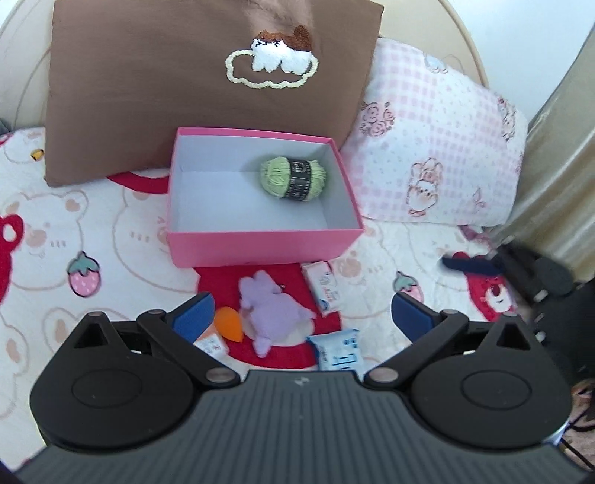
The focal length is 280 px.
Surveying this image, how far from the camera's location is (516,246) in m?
0.189

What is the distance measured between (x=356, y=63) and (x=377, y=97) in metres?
0.090

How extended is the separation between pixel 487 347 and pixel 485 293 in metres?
0.657

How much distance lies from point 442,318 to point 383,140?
49.8 cm

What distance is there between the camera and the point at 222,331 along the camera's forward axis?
358 mm

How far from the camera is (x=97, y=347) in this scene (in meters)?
0.058

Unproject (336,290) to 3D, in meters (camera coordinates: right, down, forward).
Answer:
(0.061, 0.102, 0.453)

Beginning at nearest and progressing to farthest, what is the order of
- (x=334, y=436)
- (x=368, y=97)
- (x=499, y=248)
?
(x=334, y=436)
(x=499, y=248)
(x=368, y=97)

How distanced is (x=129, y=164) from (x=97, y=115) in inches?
4.64

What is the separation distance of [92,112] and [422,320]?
0.524 m

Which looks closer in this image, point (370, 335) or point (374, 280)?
point (370, 335)

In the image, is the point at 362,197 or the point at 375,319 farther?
the point at 362,197

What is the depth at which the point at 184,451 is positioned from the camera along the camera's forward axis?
35 mm

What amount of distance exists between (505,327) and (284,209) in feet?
1.530

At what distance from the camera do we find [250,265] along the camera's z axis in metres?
0.444

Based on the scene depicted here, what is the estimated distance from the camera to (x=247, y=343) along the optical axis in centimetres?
37.5

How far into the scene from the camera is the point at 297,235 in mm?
384

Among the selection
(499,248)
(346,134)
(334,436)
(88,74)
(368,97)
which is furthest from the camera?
(346,134)

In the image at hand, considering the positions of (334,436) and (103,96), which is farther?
(103,96)

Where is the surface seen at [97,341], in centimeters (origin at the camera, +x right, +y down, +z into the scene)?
(-7.1, 4.0, 7.3)

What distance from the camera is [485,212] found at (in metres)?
0.671

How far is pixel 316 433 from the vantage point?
4.1cm

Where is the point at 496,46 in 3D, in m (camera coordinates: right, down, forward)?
(0.525, -0.489, 0.474)
